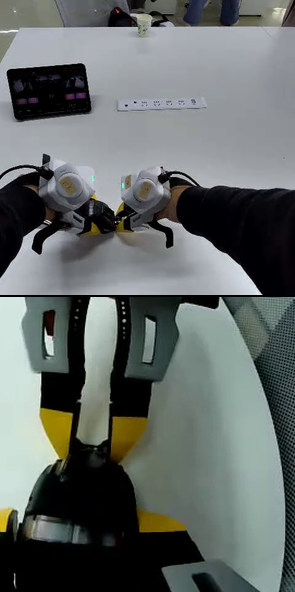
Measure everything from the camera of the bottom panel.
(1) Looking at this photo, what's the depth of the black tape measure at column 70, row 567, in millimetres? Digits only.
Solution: 71
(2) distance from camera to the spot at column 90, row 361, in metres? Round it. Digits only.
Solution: 0.19
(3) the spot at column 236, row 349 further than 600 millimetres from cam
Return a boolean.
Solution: false
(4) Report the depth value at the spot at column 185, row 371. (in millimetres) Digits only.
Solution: 217
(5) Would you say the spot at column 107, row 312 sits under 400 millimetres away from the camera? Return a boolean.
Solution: true
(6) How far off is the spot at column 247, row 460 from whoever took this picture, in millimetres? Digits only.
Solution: 202
